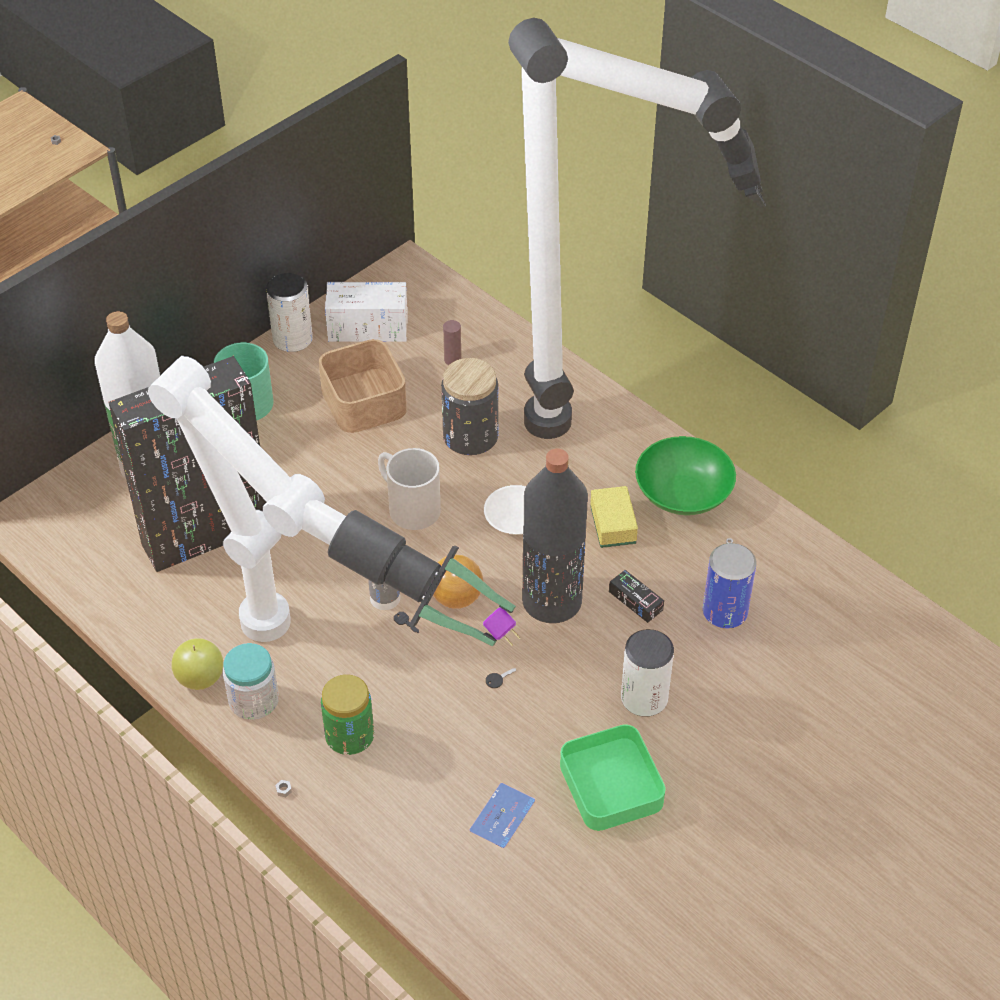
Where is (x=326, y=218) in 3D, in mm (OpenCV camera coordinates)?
(-284, -460, 2995)

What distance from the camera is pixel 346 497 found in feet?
9.21

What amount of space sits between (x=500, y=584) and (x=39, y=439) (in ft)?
2.43

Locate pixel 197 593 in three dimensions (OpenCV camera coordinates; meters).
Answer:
(-0.444, 0.137, 2.686)

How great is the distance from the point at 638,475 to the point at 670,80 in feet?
2.08

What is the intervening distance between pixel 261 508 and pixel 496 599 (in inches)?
22.55

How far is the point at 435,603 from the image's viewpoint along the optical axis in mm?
2674

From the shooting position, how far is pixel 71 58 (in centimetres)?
433.6

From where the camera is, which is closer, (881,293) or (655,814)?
(655,814)

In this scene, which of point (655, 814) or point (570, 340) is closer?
point (655, 814)

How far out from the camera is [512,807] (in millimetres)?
2449

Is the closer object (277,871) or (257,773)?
(277,871)

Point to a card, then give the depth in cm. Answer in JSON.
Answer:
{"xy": [502, 815], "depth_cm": 244.1}

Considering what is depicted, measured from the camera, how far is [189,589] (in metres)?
2.69

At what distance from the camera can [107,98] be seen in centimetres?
431.3

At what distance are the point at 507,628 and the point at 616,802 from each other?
330mm

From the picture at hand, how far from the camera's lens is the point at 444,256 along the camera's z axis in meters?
4.25

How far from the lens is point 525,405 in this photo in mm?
2890
